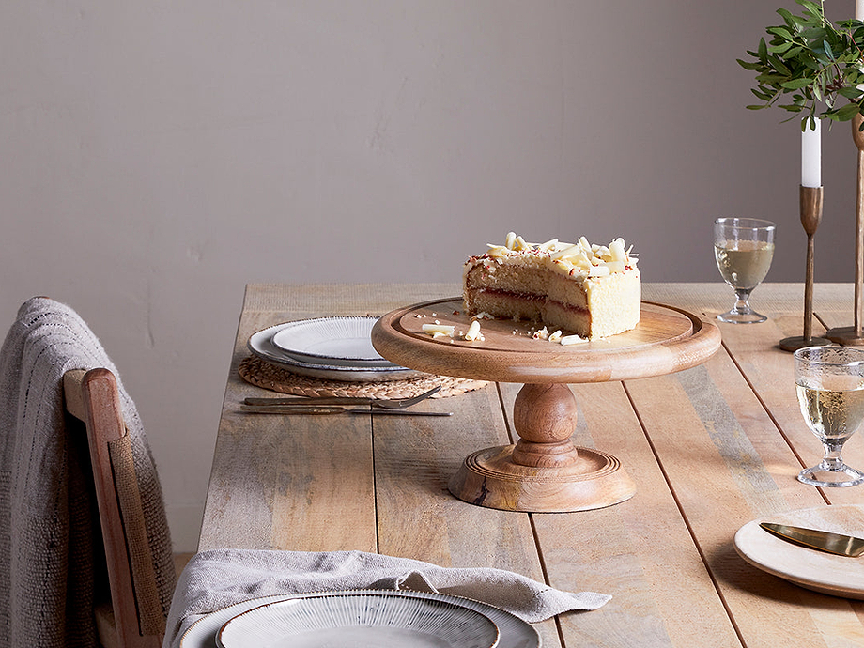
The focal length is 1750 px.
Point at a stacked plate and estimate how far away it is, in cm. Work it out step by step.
Pixel: (361, 624)
Edges: (183, 635), (527, 624)
Apparent size = √((527 - 183)² + (635 - 624)²) = 344 px
Actual size ≈ 27.5 cm
Distance from the camera = focal length × actual size / apparent size = 1750 × 27.5 / 344 = 139.9 cm
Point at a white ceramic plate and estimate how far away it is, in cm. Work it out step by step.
Pixel: (496, 615)
Edges: (197, 621), (532, 626)
Apparent size = √((532 - 197)² + (626 - 621)²) = 335 px
Actual size ≈ 26.7 cm
Distance from the camera = focal length × actual size / apparent size = 1750 × 26.7 / 335 = 139.5 cm
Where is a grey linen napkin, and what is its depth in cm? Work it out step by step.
Pixel: (351, 572)
Edges: (178, 583), (607, 598)
Apparent size = √((607 - 178)² + (598 - 583)²) = 429 px
Actual size ≈ 36.4 cm
Distance from the camera = focal length × actual size / apparent size = 1750 × 36.4 / 429 = 148.5 cm
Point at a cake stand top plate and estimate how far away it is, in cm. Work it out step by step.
Pixel: (544, 357)
Edges: (372, 343), (716, 348)
Apparent size = √((716 - 372)² + (348 - 343)²) = 344 px
Actual size ≈ 32.9 cm
Distance from the camera = focal length × actual size / apparent size = 1750 × 32.9 / 344 = 167.4 cm
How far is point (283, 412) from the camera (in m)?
1.976
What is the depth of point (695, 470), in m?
1.800
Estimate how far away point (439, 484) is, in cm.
176.1
